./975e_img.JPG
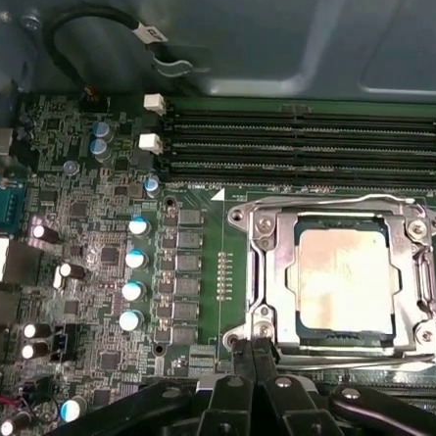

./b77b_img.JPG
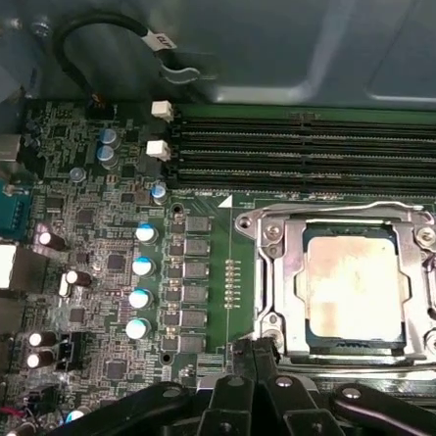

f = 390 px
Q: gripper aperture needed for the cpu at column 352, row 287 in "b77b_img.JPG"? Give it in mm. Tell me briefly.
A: Best guess: 45mm.
